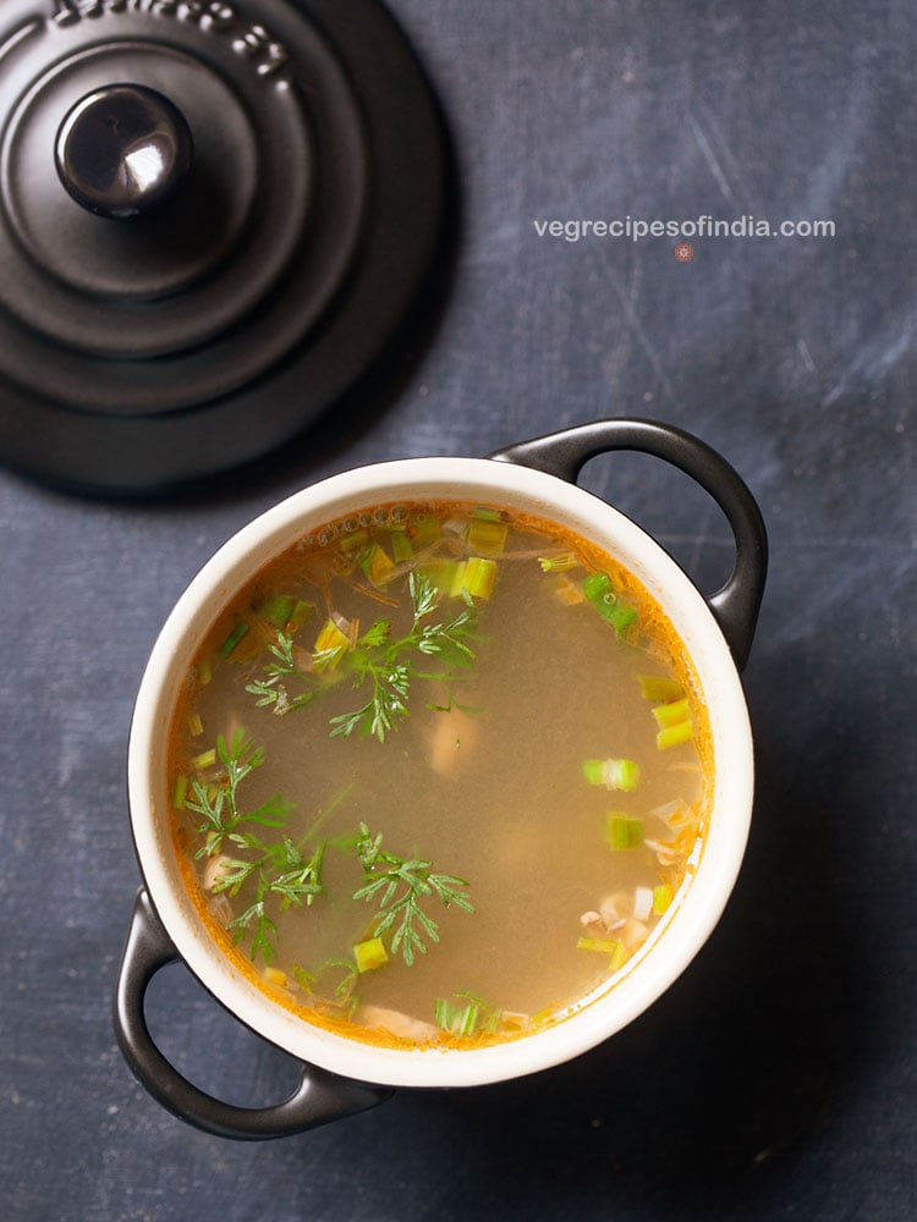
Camera distance of the white bowl interior? Reply in plain English.
Answer:
From the viewpoint of this photo, the white bowl interior is 327 mm away.
I'd like the distance from the camera to the lid knob. Reply in plain English.
Answer:
The lid knob appears at a camera distance of 336 mm.
Compute the norm of the vector from the lid knob at pixel x=122, y=150 to the white bowl interior at pixel x=671, y=928. Reply in plain English.
Answer:
Between the lid knob at pixel x=122, y=150 and the white bowl interior at pixel x=671, y=928, the distance is 161 mm.
Estimate the true distance between point x=604, y=706 and the bowl handle at pixel x=180, y=1091. Reply in plain English.
Answer:
distance from point x=604, y=706 to the bowl handle at pixel x=180, y=1091 is roughly 94 mm
Find the distance between the fresh herb garnish at pixel x=375, y=665 and point x=888, y=121. Reply in plain English.
Answer:
The Euclidean distance from the fresh herb garnish at pixel x=375, y=665 to point x=888, y=121 measures 144 mm.
how far between point x=775, y=485 and point x=176, y=931
Reply in plain English.
Answer:
Taking depth into account, point x=775, y=485 and point x=176, y=931 are 138 mm apart.
Give me the range from the camera to point x=604, y=706. Reply in plain English.
Answer:
The distance from the camera to point x=604, y=706 is 334 mm.
What's the camera's distance to the fresh herb garnish at pixel x=375, y=665? Reply in plain English.
Answer:
In this image, the depth of the fresh herb garnish at pixel x=375, y=665 is roughly 333 mm.
